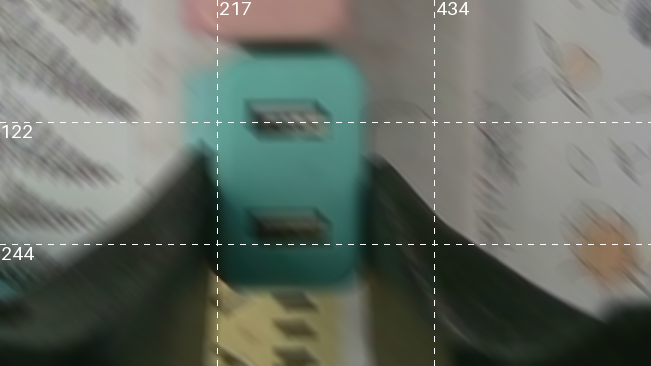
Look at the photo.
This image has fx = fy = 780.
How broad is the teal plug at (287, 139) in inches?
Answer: 1.0
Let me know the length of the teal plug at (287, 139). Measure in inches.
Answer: 1.6
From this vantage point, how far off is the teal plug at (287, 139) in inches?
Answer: 5.1
